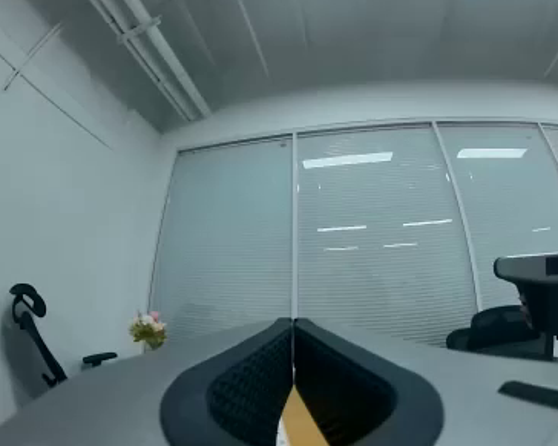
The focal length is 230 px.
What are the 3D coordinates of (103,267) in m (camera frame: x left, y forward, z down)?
(1.273, 1.463, 0.334)

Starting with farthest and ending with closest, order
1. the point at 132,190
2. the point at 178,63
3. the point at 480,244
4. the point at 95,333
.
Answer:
the point at 132,190 → the point at 178,63 → the point at 95,333 → the point at 480,244

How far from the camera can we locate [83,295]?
1.28 m

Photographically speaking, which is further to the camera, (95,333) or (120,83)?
(120,83)

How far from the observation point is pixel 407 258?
1.29m

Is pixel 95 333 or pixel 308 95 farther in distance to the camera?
pixel 308 95

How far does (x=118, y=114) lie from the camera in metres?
1.65

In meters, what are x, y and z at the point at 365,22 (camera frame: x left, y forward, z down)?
(-0.891, 1.841, -2.114)

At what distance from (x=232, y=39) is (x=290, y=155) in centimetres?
168.3

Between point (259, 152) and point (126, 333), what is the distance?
178.4 centimetres

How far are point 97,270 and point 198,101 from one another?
1633 millimetres

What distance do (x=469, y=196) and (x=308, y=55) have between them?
2.05 m

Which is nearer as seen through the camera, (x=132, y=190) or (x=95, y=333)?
(x=95, y=333)

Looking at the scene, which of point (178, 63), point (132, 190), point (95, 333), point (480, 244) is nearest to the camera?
point (480, 244)

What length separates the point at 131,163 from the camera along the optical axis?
5.907 ft

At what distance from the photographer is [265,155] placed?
179.8 cm

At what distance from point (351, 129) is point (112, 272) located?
2140 mm

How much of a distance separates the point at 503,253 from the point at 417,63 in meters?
1.89

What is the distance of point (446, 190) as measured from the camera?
1.35 m

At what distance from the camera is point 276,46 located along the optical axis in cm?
214.4

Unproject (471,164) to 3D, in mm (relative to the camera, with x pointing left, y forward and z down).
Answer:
(-1413, 1356, -417)

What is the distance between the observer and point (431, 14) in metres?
1.61

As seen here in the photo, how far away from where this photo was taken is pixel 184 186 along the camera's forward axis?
189.8cm
